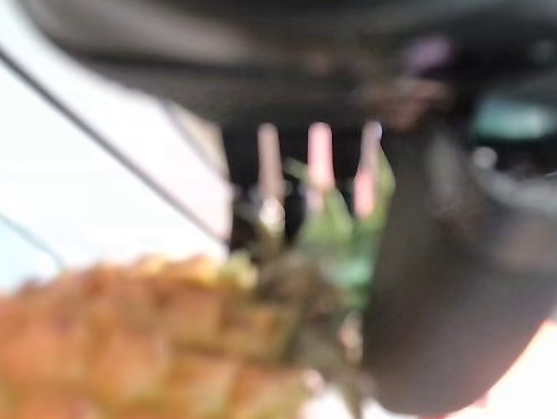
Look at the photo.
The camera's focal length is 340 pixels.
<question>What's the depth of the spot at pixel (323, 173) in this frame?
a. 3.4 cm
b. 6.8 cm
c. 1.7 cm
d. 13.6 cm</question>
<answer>d. 13.6 cm</answer>
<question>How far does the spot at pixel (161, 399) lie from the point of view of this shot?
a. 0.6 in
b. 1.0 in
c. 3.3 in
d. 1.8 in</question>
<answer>c. 3.3 in</answer>
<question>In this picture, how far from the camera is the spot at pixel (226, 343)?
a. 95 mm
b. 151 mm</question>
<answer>a. 95 mm</answer>
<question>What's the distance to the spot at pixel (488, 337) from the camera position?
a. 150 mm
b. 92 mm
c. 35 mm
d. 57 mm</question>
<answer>d. 57 mm</answer>
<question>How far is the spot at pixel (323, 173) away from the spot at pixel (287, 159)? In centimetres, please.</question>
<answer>1.6 cm</answer>
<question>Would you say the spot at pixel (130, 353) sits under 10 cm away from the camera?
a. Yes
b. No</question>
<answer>a. Yes</answer>
